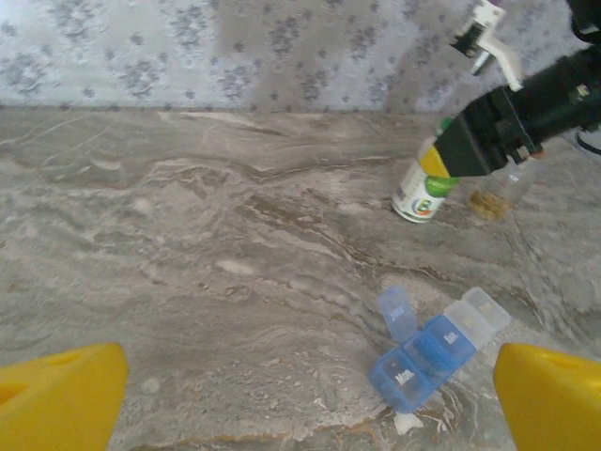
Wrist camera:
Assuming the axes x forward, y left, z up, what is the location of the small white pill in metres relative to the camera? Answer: [0.263, -0.073, -0.142]
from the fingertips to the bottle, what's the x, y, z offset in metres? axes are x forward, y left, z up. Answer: [0.304, -0.123, 0.069]
